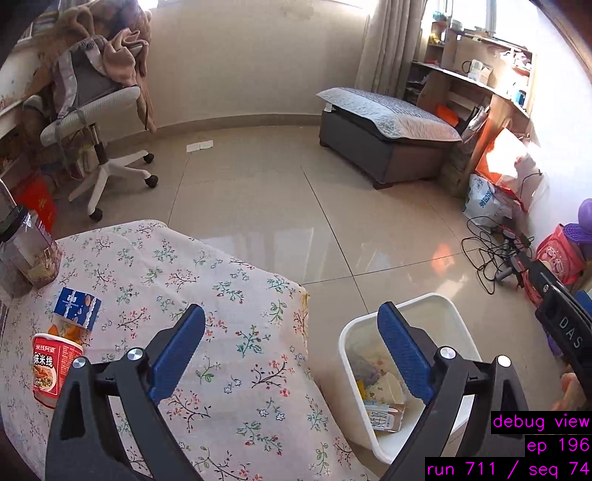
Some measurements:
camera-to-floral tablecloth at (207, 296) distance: 0.295 metres
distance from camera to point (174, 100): 1.195 metres
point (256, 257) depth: 0.688 metres
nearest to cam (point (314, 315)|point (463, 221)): point (314, 315)
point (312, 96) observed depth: 1.399 metres
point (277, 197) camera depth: 0.894 metres
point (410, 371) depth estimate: 0.074 metres
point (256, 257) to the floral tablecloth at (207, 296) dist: 0.394 metres
